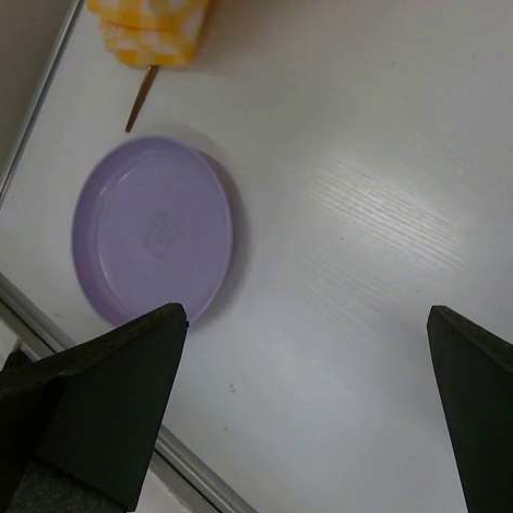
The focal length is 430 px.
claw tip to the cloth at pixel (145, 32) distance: 14.8 inches
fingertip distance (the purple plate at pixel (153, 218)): 13.8 inches
